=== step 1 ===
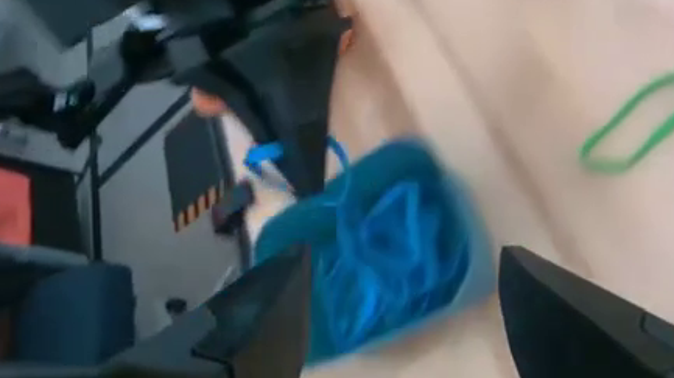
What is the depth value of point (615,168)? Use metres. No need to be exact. Around 0.27m.
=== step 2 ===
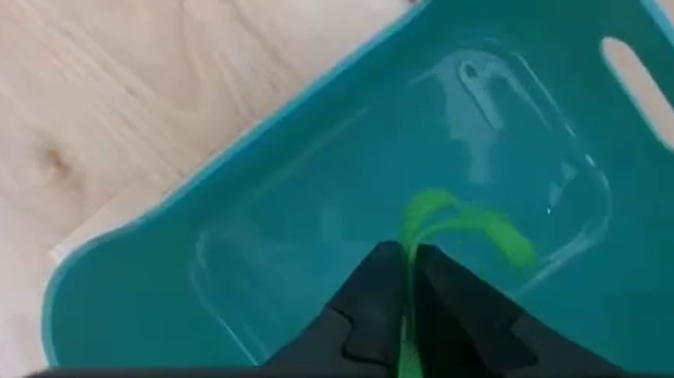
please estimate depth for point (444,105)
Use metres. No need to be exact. Around 0.16m.
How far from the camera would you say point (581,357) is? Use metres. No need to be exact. Around 0.06m.
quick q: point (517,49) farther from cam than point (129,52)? Nope.
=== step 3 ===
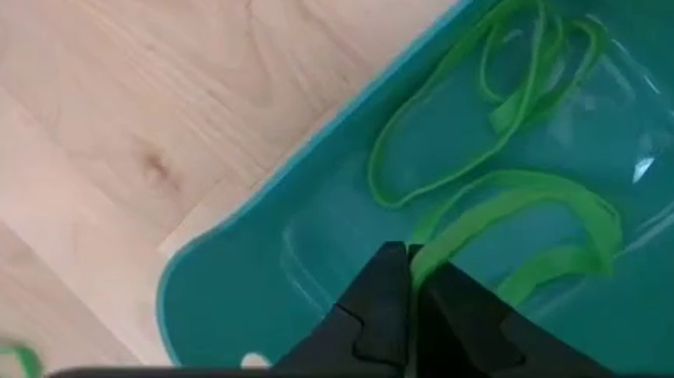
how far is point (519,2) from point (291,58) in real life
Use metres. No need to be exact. Around 0.07m.
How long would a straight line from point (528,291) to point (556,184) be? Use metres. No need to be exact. Around 0.04m.
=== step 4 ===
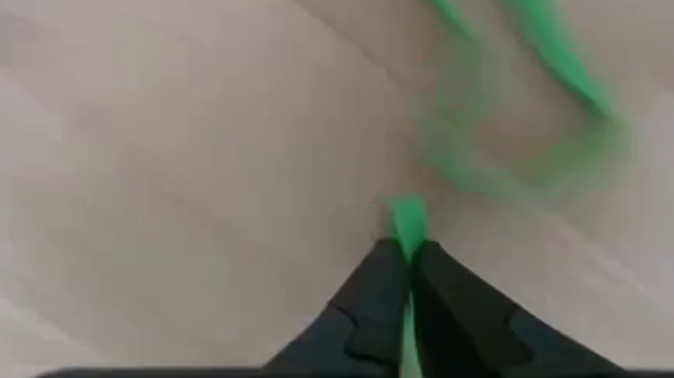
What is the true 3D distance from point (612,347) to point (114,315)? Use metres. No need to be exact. Around 0.12m.
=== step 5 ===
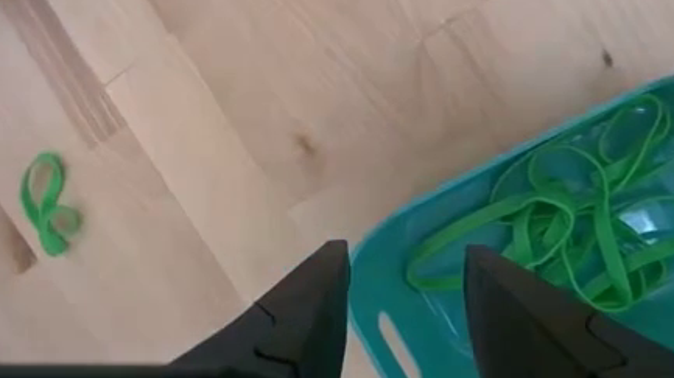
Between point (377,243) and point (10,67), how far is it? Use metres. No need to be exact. Around 0.21m.
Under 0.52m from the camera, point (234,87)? Yep.
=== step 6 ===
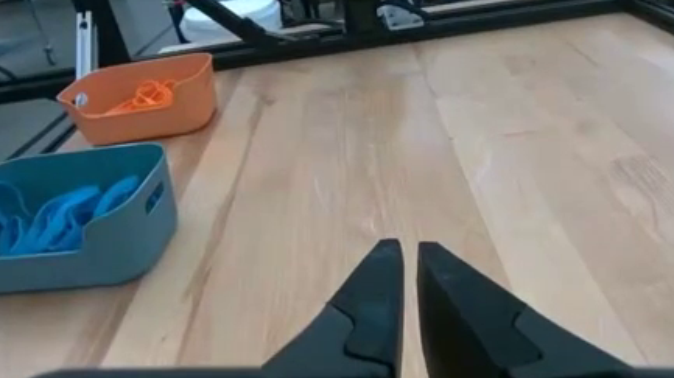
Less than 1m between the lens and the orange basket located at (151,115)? Yep.
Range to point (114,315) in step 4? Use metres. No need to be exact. Around 0.12m.
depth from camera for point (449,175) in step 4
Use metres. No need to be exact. Around 0.11m.
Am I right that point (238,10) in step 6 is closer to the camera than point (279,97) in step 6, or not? Nope.
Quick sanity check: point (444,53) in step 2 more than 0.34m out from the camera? Nope.
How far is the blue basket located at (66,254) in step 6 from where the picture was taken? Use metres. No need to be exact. Around 0.32m.
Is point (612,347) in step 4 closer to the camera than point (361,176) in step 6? Yep.
